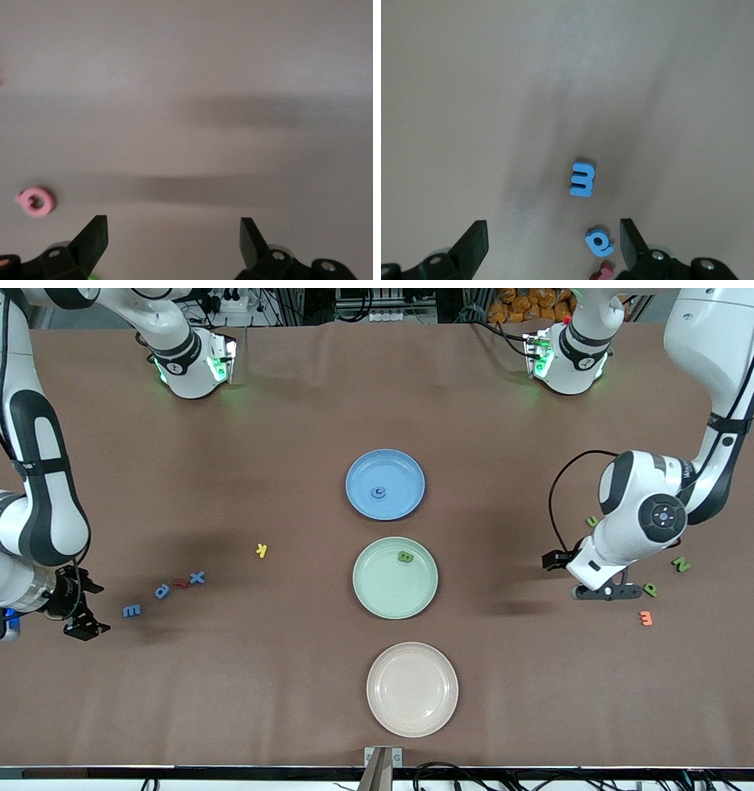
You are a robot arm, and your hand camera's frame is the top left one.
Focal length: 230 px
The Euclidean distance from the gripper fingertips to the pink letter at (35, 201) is 17.9 centimetres.
